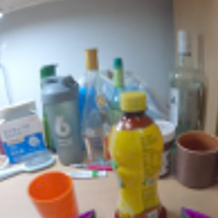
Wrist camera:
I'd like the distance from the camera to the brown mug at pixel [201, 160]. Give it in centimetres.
The brown mug at pixel [201, 160] sits about 32 cm away.

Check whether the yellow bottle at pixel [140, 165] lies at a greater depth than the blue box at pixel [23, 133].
No.

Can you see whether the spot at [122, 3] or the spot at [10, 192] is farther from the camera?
The more distant is the spot at [122, 3].

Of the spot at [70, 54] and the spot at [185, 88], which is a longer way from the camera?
The farther one is the spot at [70, 54].

